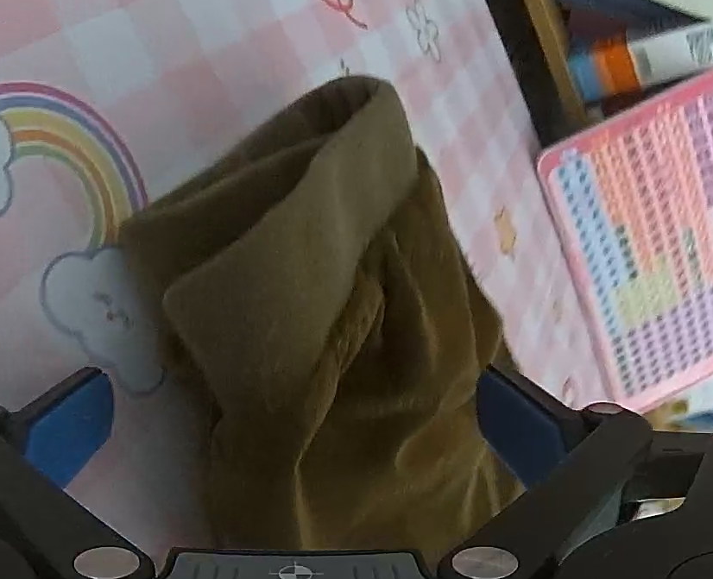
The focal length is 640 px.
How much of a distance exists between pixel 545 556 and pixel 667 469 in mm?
35

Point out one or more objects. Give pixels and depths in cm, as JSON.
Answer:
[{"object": "olive-brown garment", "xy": [340, 315], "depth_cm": 14.8}]

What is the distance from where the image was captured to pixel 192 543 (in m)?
0.172

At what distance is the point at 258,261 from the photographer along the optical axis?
0.425ft

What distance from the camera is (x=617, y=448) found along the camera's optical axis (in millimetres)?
88

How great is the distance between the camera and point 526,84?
555 mm

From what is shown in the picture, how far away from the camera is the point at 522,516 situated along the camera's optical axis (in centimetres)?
7.4

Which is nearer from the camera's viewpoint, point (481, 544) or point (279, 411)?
point (481, 544)

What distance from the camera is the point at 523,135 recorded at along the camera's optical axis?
491 mm

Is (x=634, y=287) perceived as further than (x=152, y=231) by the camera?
Yes

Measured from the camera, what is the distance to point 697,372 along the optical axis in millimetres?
606

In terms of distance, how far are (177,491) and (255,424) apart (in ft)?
0.176

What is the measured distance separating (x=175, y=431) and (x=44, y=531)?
0.364ft

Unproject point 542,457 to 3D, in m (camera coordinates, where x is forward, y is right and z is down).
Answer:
(0.115, 0.035, 0.032)

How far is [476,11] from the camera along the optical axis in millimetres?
454

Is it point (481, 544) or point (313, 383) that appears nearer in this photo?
point (481, 544)

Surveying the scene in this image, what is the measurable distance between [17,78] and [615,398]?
1.987 ft

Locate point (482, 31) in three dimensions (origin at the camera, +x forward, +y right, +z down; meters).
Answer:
(0.456, 0.098, -0.192)
